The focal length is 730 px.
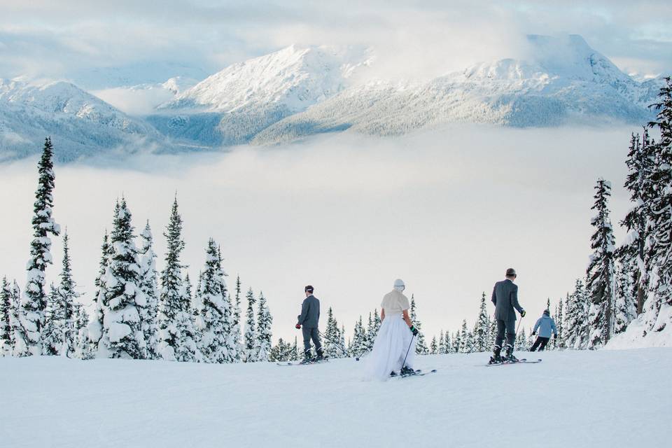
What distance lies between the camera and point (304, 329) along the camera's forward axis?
79.7ft

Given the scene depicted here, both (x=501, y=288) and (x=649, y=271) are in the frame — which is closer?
(x=501, y=288)

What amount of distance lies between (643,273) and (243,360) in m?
41.7

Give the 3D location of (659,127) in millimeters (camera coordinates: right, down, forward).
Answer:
(16274, -4874, 36750)

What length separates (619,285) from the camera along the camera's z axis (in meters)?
54.8

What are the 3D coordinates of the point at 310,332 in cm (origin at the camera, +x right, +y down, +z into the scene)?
(-84, 358, 2417)

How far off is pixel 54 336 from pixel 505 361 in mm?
58456

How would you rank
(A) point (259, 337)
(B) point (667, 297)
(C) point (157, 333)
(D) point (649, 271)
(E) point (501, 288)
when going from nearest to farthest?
(E) point (501, 288) < (B) point (667, 297) < (D) point (649, 271) < (C) point (157, 333) < (A) point (259, 337)

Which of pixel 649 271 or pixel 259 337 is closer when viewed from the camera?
pixel 649 271

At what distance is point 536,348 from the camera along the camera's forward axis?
3005cm

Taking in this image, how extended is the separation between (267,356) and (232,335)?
68.5ft

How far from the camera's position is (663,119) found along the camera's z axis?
3706 centimetres

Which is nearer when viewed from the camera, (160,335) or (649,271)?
(649,271)

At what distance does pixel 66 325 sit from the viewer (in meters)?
66.8

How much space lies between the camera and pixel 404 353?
1862 cm

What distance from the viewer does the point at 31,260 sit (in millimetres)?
41812

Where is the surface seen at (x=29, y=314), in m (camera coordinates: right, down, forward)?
(-17.78, 5.26, 42.44)

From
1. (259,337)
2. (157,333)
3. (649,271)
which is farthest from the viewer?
(259,337)

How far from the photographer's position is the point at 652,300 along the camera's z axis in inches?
1475

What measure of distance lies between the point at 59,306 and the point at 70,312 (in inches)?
75.9

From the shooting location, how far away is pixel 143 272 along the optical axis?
45719 millimetres

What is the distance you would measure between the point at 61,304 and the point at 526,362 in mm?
53748

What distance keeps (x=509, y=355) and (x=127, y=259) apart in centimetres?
2829
